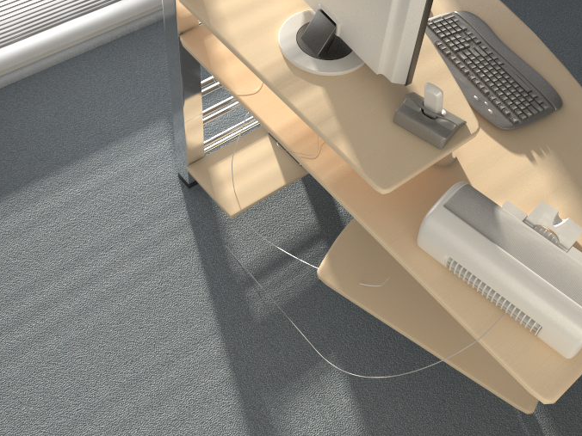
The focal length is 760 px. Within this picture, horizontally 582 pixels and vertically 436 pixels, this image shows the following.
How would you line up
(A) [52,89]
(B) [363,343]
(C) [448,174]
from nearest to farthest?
1. (C) [448,174]
2. (B) [363,343]
3. (A) [52,89]

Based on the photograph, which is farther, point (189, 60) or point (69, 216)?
point (69, 216)

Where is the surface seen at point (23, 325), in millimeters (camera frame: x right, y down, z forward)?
(-828, 333, 2440)

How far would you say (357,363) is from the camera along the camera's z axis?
7.96 feet

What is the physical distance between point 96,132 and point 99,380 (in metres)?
0.99

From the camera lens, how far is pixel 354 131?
1802 millimetres

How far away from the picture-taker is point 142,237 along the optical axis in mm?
2650

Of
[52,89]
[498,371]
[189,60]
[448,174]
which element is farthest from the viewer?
[52,89]

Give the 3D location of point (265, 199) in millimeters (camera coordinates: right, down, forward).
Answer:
(-91, -66, 2775)

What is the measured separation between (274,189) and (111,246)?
1.90 feet

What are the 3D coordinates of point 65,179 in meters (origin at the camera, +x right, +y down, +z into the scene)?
(-0.80, -0.14, 2.77)

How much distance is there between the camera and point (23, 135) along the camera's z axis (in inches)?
113

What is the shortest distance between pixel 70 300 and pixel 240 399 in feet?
2.11

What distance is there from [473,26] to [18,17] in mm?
1736

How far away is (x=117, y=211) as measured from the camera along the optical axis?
107 inches

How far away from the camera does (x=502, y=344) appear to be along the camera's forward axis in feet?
5.51

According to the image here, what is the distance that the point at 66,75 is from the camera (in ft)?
10.1

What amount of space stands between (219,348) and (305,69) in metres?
0.98

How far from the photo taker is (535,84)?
214 cm

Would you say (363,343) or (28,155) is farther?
(28,155)

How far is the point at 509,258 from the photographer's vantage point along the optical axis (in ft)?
5.34

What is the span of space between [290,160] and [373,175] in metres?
1.00

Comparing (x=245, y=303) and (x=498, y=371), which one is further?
(x=245, y=303)
